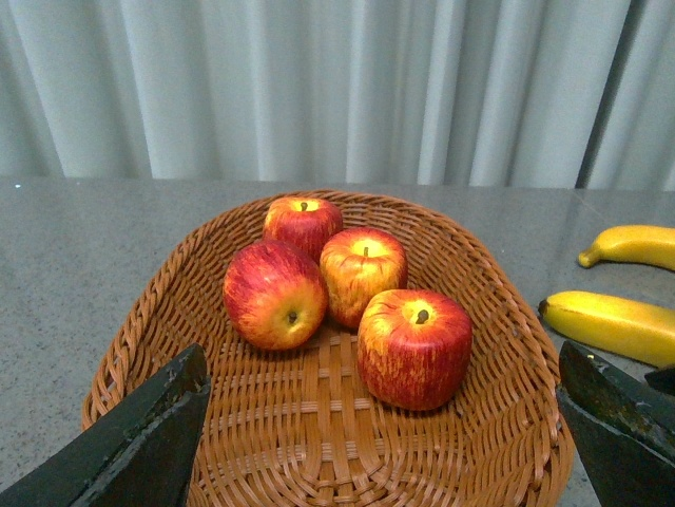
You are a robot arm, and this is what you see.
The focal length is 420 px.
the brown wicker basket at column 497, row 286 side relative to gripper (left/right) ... Right.
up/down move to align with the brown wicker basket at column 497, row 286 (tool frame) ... 3 inches down.
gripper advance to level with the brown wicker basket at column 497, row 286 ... 6 inches.
